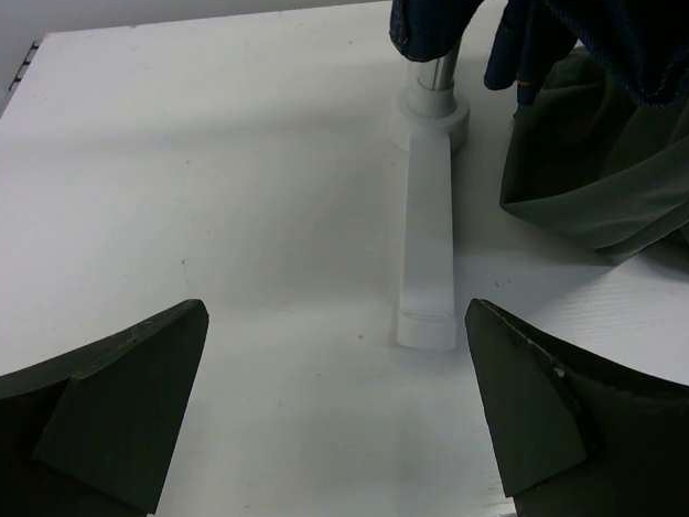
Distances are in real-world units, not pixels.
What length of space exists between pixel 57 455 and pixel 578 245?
275 millimetres

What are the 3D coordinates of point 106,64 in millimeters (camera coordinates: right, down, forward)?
(-229, -187, 415)

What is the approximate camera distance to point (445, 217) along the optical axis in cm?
25.6

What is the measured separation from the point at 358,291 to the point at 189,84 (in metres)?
0.263

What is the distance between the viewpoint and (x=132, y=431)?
10.2cm

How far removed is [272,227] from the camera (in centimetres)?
28.9

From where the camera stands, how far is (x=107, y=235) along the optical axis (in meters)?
0.295

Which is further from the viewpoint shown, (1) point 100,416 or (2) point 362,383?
(2) point 362,383

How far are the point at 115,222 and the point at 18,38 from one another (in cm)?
32.8

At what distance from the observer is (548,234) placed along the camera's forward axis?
0.886 ft

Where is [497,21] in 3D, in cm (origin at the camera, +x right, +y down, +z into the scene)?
(14.7, -22.8, 41.0)

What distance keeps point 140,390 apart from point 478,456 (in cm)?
16.1

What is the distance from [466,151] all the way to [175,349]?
258mm

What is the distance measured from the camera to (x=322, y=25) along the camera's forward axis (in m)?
0.425

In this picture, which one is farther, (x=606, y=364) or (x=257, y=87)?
(x=257, y=87)

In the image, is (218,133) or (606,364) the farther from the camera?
(218,133)

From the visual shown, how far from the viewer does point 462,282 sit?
0.837ft

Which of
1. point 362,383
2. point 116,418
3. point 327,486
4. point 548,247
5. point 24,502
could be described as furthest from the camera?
point 548,247

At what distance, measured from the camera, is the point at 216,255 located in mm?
279

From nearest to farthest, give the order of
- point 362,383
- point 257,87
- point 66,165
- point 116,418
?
point 116,418, point 362,383, point 66,165, point 257,87

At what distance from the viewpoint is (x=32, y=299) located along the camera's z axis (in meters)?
0.270

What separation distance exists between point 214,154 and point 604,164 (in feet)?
0.882

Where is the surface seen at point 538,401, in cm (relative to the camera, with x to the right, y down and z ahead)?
(4.2, 3.1, 9.1)
